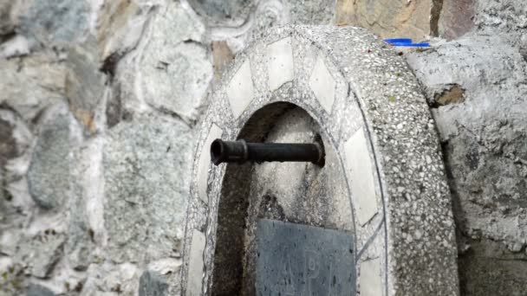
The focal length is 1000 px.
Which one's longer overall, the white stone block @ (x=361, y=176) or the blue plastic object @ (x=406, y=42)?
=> The white stone block.
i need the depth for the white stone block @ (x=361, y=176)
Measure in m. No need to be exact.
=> About 1.6m.
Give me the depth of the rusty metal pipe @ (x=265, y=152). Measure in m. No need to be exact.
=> About 1.8m.
